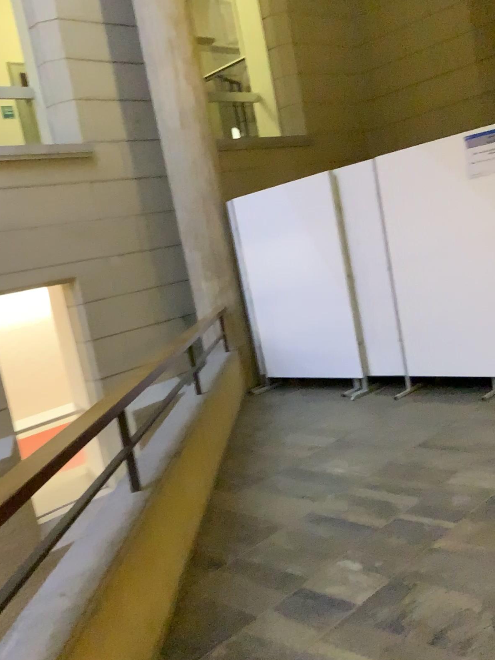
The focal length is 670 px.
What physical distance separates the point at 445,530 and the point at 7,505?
6.93 ft

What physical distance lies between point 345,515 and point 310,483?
0.53 metres

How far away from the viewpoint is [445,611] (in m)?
2.43

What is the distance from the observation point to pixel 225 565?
10.2ft

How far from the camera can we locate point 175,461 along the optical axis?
347 centimetres

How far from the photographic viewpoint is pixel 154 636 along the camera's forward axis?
97.4 inches

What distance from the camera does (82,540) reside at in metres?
2.43

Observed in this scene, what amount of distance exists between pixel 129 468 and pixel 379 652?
55.6 inches

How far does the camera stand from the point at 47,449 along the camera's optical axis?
2.09 m

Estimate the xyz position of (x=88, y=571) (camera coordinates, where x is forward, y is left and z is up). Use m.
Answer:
(2.21, 0.53, -0.81)

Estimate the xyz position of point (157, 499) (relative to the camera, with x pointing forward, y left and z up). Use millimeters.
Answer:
(2987, 407, -763)

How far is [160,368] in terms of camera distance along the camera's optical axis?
3776 mm

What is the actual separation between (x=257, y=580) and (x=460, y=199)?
10.6 ft

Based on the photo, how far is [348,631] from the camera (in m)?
2.42

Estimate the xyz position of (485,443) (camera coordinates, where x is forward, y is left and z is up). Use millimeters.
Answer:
(4073, -1451, -691)

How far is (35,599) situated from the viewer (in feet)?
6.58
